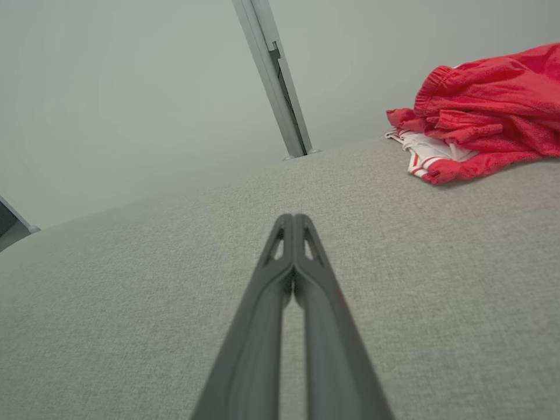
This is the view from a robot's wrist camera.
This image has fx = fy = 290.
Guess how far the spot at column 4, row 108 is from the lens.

0.769 meters

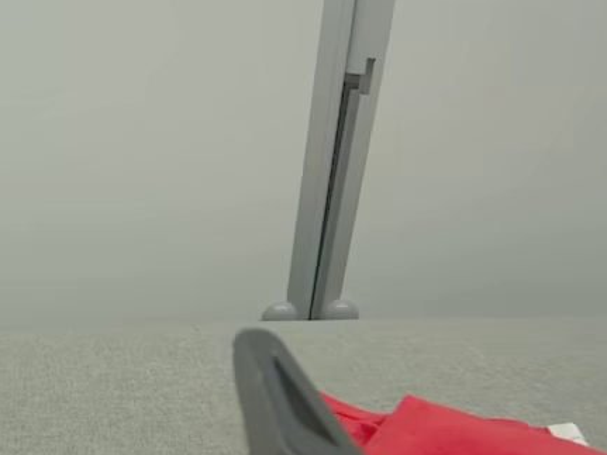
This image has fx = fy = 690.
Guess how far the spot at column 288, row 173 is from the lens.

0.741 meters

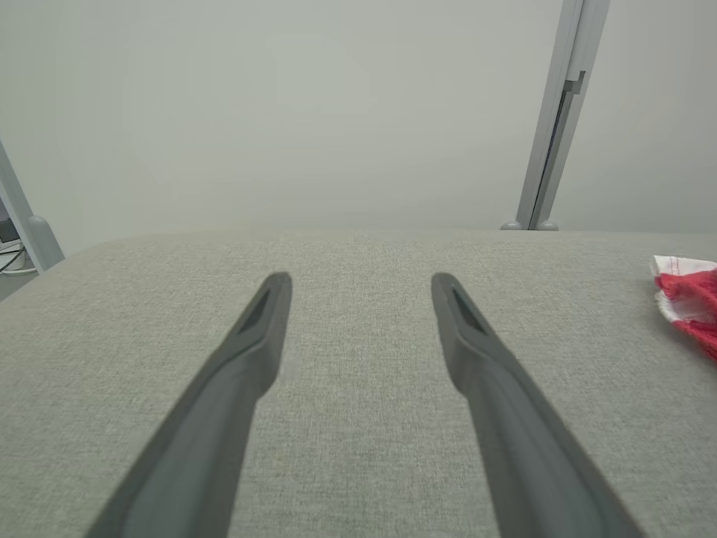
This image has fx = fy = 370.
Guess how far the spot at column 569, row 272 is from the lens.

0.308 meters

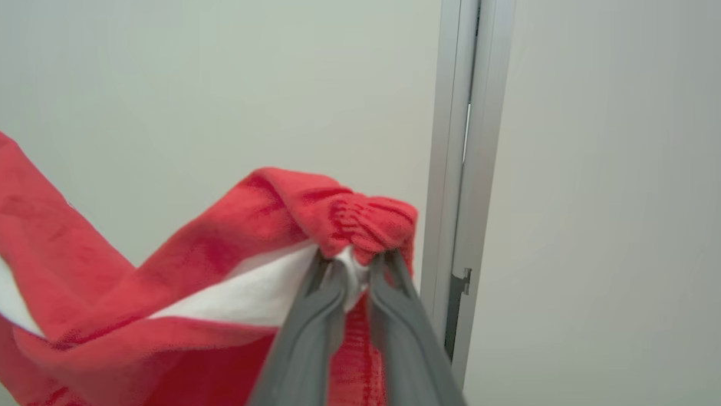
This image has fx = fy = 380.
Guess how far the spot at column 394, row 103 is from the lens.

0.435 meters

